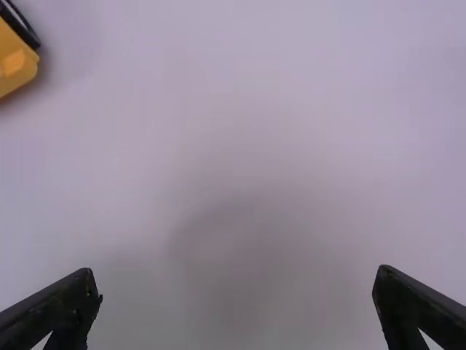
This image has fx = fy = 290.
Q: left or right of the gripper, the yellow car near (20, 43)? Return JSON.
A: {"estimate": "left"}
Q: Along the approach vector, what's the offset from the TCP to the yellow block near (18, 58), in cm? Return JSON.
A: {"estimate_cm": 4.3}
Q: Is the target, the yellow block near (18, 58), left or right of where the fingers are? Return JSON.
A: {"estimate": "left"}
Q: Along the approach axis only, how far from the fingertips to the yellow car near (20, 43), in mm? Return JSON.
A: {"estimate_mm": 44}
